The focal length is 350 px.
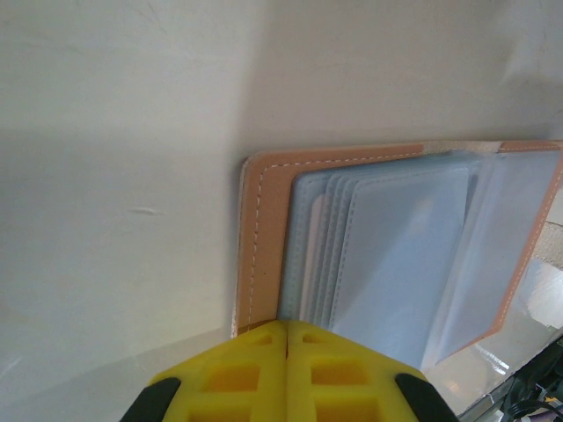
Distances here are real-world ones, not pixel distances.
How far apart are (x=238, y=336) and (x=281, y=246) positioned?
0.02 metres

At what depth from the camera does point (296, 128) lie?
0.258ft

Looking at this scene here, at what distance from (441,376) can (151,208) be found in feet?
0.66

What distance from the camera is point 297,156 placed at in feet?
0.26

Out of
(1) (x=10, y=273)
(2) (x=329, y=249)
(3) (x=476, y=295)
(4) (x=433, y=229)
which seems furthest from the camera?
(3) (x=476, y=295)

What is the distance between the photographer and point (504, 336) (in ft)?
0.79

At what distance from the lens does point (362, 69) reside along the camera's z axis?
3.26 inches

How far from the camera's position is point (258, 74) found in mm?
69

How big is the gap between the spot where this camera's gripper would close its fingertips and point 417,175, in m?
0.06

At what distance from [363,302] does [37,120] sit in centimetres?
8.9

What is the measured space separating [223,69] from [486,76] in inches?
3.63

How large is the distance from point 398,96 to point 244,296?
6.6 cm

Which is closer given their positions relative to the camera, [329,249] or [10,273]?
[10,273]

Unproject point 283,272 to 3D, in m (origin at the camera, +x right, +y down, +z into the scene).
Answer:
(0.000, 0.015, 0.086)

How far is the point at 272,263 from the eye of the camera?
0.276ft

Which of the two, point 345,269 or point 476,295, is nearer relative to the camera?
point 345,269

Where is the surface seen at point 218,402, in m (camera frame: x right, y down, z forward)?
(-0.011, 0.033, 0.058)

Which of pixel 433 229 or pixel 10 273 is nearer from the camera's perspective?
pixel 10 273

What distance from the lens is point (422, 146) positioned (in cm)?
10.3

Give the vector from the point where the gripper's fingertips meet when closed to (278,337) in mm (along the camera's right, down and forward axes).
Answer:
(-2, -5, -13)

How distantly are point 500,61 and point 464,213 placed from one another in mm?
51

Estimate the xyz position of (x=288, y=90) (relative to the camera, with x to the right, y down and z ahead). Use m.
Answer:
(0.001, -0.026, 0.074)

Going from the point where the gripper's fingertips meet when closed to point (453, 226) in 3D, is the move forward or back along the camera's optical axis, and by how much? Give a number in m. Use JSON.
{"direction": "forward", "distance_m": 0.022}

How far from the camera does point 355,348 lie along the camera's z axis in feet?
0.24

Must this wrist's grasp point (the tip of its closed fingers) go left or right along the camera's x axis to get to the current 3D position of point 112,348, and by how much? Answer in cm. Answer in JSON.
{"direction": "left", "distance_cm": 3.8}

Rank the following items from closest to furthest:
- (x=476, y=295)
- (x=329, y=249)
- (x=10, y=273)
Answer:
1. (x=10, y=273)
2. (x=329, y=249)
3. (x=476, y=295)

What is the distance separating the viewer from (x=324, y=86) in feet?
0.26
